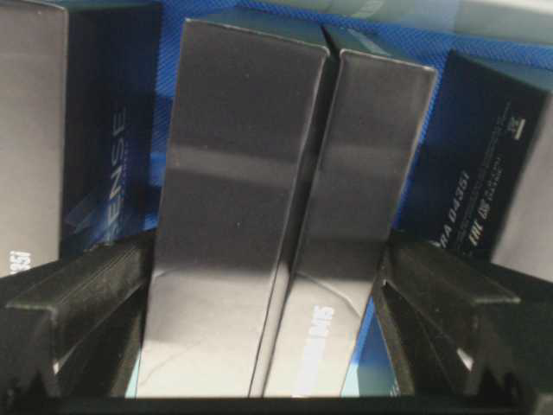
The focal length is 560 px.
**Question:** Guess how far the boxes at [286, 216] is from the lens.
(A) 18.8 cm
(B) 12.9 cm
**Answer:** (B) 12.9 cm

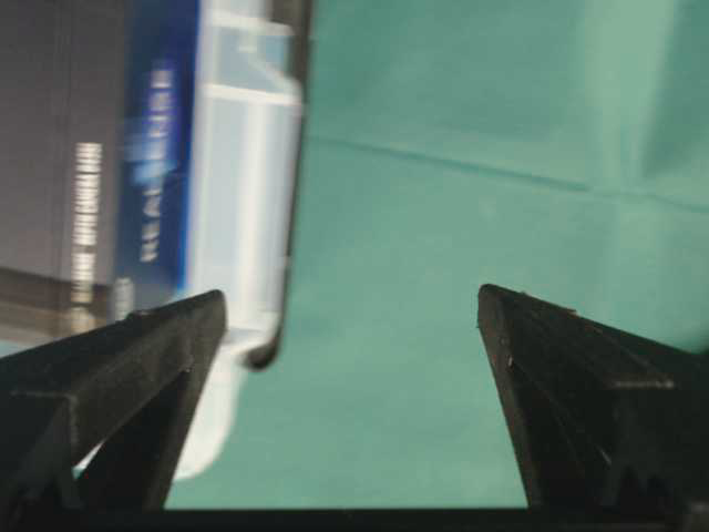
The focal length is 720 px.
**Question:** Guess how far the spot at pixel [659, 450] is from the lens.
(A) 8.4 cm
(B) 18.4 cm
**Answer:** (A) 8.4 cm

